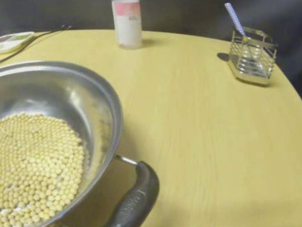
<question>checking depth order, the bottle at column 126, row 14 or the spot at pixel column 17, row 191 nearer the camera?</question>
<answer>the spot at pixel column 17, row 191</answer>
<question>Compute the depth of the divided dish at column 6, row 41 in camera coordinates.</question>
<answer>approximately 58.9 cm</answer>
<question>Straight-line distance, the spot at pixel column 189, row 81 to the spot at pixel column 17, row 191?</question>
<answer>approximately 34.0 cm</answer>
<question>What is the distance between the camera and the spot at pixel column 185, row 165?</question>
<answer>approximately 25.3 cm</answer>
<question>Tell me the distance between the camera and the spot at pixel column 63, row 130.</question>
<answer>approximately 26.0 cm</answer>
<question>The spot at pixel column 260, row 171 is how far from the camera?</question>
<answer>approximately 25.4 cm</answer>
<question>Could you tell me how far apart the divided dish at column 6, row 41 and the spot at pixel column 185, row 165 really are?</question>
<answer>approximately 67.0 cm</answer>
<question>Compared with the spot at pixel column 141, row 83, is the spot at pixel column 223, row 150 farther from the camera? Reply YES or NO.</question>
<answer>NO</answer>
